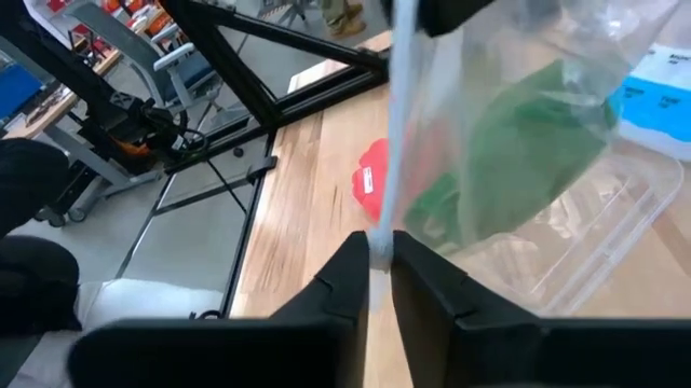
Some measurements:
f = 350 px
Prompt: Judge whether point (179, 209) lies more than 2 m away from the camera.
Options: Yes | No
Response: Yes

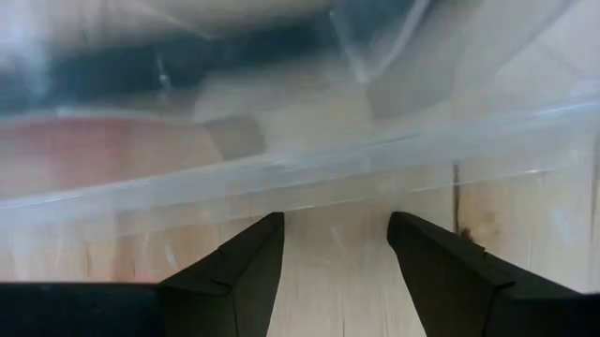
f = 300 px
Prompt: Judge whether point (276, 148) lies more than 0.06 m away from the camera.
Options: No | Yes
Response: Yes

